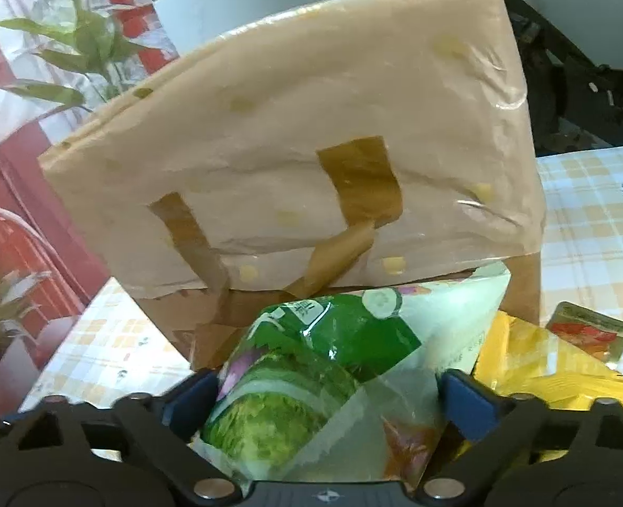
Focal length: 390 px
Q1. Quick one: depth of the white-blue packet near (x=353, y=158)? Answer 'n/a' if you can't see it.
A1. n/a

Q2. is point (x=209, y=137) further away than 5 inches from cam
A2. yes

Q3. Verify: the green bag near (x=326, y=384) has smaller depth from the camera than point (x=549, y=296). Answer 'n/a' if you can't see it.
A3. yes

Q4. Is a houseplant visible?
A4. yes

